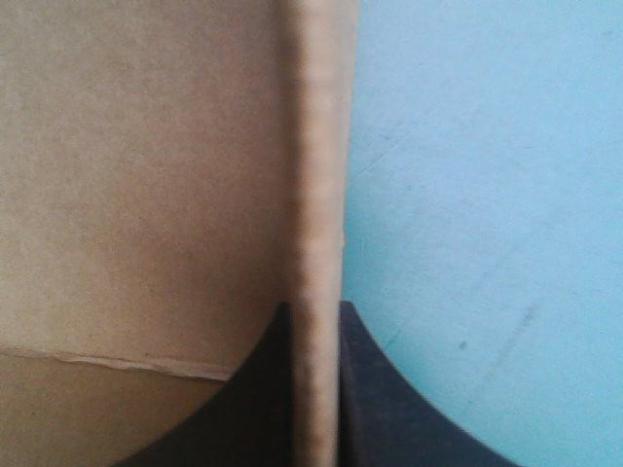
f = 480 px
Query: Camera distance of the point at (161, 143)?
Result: I'd say 0.184 metres.
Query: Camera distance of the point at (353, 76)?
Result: I'd say 0.249 metres.
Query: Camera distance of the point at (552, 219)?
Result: I'd say 0.256 metres.
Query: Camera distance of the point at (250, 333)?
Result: I'd say 0.199 metres.
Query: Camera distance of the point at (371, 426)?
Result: I'd say 0.069 metres.
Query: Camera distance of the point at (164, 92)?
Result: I'd say 0.180 metres.
